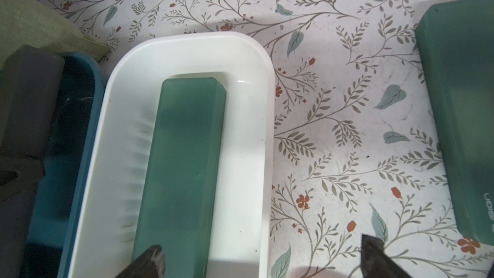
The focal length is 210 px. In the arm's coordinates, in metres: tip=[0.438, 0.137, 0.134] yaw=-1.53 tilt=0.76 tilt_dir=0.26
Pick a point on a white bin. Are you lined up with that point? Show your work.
White bin: at (226, 56)
Where the gripper would land if lowered straight down: (288, 228)
Gap right in the image ≈ -0.054 m
Gap up in the image ≈ 0.153 m
Image right, in the arm's axes = (cos(yaw), sin(yaw)) = (cos(-1.53), sin(-1.53)) = (0.041, -0.999)
Image up, in the arm's axes = (-sin(yaw), cos(yaw)) = (0.999, 0.041)
Move = gap right * image right + gap up * image up = -0.054 * (0.041, -0.999) + 0.153 * (0.999, 0.041) = (0.151, 0.060) m
Target = tip + move = (0.438, 0.137) + (0.151, 0.060) = (0.589, 0.197) m
Distance to move = sqrt(0.151^2 + 0.060^2) = 0.162 m
Lined up (within 0.02 m)? 0.162 >= 0.02, so no
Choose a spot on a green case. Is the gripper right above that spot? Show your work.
Green case: at (178, 199)
Where the gripper would land if lowered straight down: (288, 228)
Gap right in the image ≈ -0.105 m
Gap up in the image ≈ 0.024 m
Image right, in the arm's axes = (cos(yaw), sin(yaw)) = (cos(-1.53), sin(-1.53)) = (0.041, -0.999)
Image up, in the arm's axes = (-sin(yaw), cos(yaw)) = (0.999, 0.041)
Move = gap right * image right + gap up * image up = -0.105 * (0.041, -0.999) + 0.024 * (0.999, 0.041) = (0.020, 0.106) m
Target = tip + move = (0.438, 0.137) + (0.020, 0.106) = (0.458, 0.243) m
Distance to move = sqrt(0.020^2 + 0.106^2) = 0.108 m
Lined up (within 0.02 m)? 0.108 >= 0.02, so no
